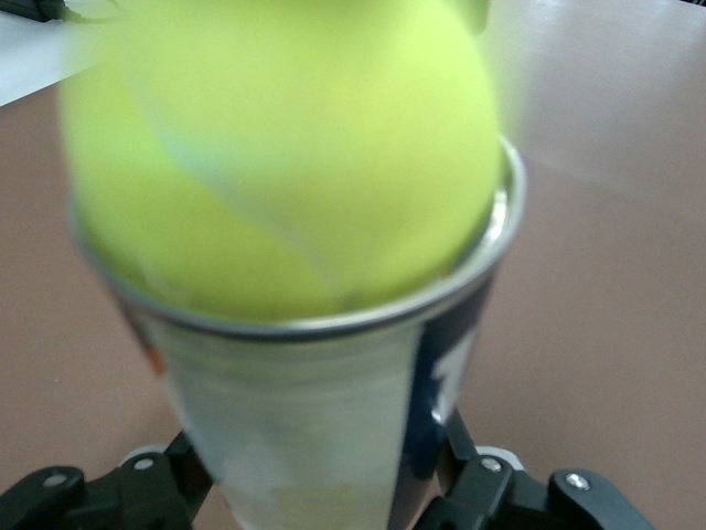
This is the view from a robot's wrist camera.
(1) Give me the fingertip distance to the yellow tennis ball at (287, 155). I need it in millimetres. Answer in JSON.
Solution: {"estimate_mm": 103}
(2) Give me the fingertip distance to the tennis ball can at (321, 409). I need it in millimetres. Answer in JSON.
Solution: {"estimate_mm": 73}
